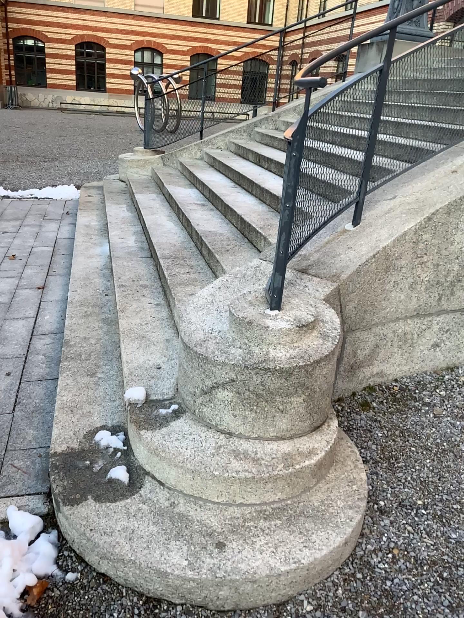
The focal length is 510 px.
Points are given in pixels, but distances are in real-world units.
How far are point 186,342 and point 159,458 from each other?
0.48 metres

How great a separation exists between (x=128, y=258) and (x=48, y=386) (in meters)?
1.58

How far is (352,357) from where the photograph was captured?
111 inches

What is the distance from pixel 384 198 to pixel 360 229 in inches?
12.3

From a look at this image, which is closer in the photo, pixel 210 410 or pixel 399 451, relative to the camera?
pixel 210 410

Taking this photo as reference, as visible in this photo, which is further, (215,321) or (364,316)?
(364,316)

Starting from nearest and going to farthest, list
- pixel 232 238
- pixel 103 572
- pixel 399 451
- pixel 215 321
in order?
pixel 103 572 → pixel 215 321 → pixel 399 451 → pixel 232 238

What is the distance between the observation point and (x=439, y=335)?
3.11 meters

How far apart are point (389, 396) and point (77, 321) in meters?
2.00

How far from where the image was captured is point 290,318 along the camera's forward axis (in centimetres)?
206

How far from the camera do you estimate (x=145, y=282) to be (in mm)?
3531

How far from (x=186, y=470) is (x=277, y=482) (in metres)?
0.34

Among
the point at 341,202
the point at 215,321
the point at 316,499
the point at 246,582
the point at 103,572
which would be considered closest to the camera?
the point at 246,582

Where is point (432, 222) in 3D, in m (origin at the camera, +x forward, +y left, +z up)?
(2.78, -1.09, 0.44)

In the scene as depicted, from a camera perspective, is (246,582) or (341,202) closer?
(246,582)

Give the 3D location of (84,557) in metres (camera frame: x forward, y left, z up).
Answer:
(1.81, 0.52, -0.90)

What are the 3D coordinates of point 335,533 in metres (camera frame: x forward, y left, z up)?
(1.82, -0.37, -0.82)

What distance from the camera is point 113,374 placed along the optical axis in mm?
2689

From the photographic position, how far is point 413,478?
7.53 ft

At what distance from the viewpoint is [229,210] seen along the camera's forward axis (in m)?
4.34

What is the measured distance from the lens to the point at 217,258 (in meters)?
3.43

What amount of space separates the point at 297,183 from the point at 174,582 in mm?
1760

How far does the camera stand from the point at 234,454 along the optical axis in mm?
1937
